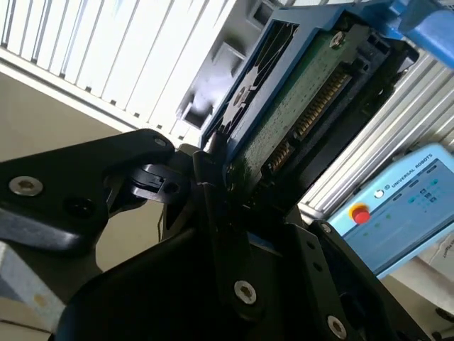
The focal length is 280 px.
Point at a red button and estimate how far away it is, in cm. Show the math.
Position in the image: (360, 214)
Edges: (353, 219), (368, 211)
Size in pixels = sqrt((368 - 353)^2 + (219 - 211)^2) = 17 px
Actual size ≈ 3.0 cm
Depth = focal length * actual size / size in pixels = 280 * 3.0 / 17 = 49.4 cm
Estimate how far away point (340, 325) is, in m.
0.070
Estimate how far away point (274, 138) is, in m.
0.104
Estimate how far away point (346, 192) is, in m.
0.546
